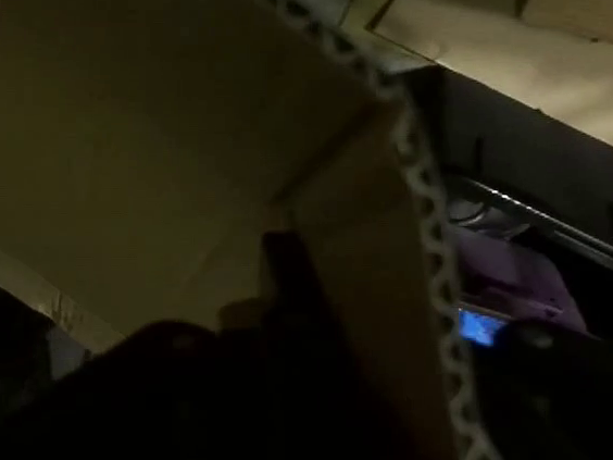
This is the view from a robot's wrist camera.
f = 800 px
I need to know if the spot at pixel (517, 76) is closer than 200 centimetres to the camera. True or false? True
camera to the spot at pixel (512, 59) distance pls Depth: 127 centimetres.
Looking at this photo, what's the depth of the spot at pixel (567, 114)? Somewhere near 133 centimetres.
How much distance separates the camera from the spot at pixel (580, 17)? Looks like 41 centimetres.
